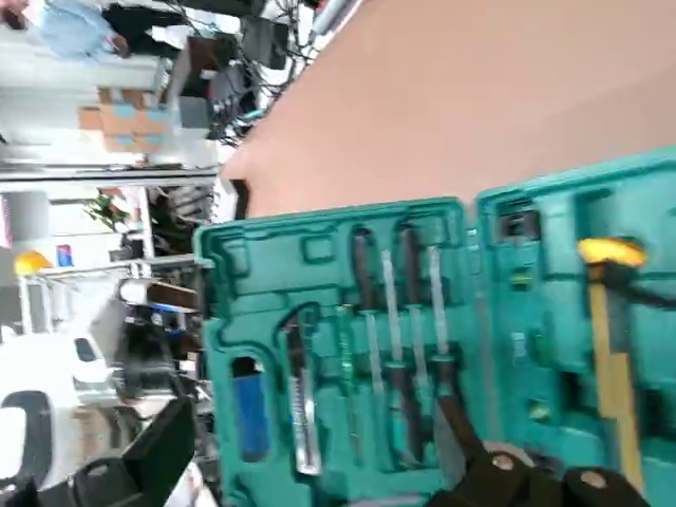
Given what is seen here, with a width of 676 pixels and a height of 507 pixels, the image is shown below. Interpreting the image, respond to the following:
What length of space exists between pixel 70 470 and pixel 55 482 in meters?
0.014

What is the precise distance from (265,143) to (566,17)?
68.0 centimetres

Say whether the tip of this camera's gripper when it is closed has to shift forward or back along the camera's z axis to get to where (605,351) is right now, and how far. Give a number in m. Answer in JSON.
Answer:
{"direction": "forward", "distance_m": 0.120}

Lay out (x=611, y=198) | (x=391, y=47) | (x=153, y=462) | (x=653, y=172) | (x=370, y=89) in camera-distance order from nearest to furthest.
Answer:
(x=153, y=462), (x=653, y=172), (x=611, y=198), (x=391, y=47), (x=370, y=89)

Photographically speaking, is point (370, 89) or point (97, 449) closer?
point (97, 449)

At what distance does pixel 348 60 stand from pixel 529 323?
453 millimetres

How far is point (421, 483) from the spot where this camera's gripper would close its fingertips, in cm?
17.2

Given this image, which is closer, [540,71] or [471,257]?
[471,257]

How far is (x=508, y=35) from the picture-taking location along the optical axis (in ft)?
1.200

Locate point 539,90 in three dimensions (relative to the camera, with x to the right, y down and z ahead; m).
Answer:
(0.170, -0.140, 0.345)

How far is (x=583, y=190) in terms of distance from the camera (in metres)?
0.282

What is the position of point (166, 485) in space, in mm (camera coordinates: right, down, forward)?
(-49, 66, 116)

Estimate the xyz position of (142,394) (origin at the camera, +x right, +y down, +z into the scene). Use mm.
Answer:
(-205, 145, 422)

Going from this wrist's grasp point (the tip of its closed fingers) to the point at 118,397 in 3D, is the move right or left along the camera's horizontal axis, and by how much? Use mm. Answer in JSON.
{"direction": "left", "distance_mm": 218}

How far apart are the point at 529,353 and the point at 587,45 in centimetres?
24.1

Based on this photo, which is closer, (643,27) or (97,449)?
(643,27)

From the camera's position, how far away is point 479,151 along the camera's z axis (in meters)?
0.408

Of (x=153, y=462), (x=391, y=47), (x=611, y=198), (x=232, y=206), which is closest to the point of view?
(x=153, y=462)

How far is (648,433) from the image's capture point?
256 millimetres

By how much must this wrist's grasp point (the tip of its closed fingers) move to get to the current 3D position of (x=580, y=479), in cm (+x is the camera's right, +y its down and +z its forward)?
(6.2, -0.5, -6.6)

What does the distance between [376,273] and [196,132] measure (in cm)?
98.3

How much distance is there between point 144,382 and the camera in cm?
42.1

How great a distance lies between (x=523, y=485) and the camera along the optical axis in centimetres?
8.9

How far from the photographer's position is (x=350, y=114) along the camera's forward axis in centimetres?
60.4

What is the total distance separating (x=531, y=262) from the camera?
31.8 centimetres

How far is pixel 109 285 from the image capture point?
1.398 feet

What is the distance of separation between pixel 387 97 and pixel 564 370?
379 mm
